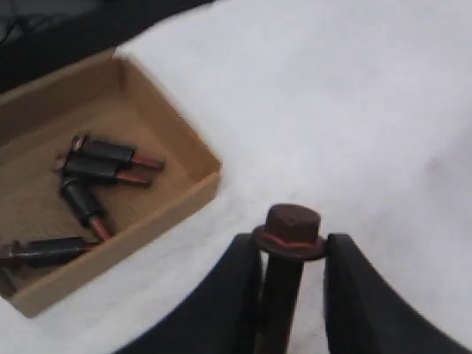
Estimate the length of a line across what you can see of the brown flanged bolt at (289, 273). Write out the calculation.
True span ≈ 3.5 cm
Endpoints: (289, 204), (289, 341)
Apparent span = 341 − 204 = 137 px
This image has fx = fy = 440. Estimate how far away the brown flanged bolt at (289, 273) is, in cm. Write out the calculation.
Depth = focal length × true span / apparent span = 440 × 3.5 / 137 = 11.2 cm
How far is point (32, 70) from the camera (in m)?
0.409
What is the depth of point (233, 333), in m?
0.073
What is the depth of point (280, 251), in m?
0.104
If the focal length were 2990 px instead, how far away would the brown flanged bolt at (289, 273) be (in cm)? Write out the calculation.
Depth = focal length × true span / apparent span = 2990 × 3.5 / 137 = 76.4 cm
